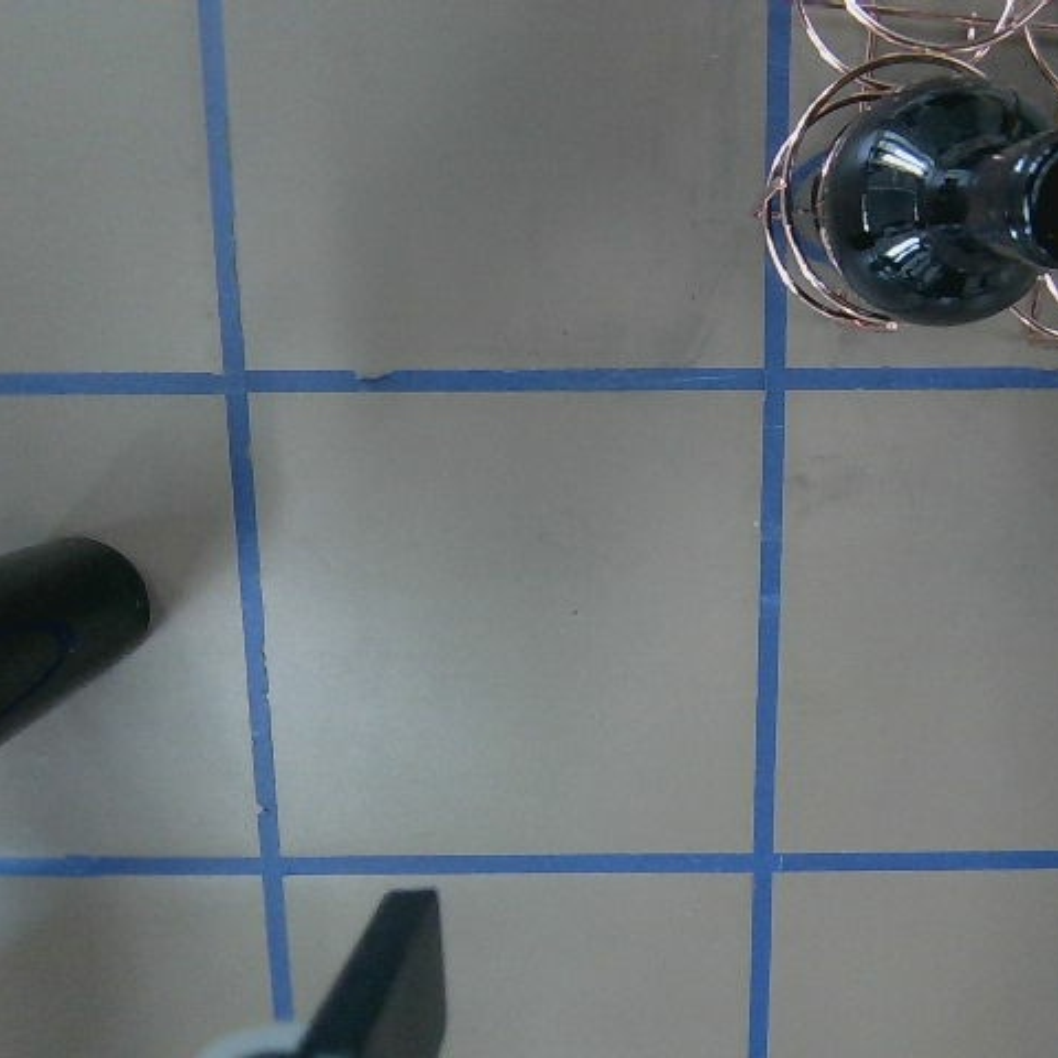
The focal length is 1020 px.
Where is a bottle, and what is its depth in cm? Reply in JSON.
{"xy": [953, 197], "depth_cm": 25.9}
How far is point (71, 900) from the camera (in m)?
0.509
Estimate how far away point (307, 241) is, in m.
0.449
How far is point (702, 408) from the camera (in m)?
0.464
